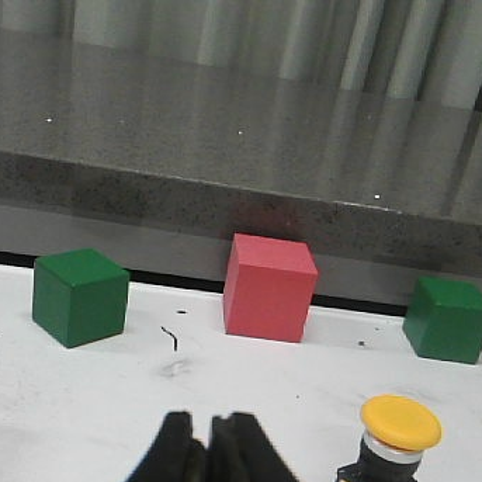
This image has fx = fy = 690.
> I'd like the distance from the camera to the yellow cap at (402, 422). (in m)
Its depth is about 0.326 metres.
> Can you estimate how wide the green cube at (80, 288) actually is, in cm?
Roughly 6.6 centimetres.
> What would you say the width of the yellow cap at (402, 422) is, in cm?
Best guess: 3.7 centimetres.
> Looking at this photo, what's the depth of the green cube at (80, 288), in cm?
Approximately 45.7 centimetres.
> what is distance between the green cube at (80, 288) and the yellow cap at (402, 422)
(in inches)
Around 9.1 inches.
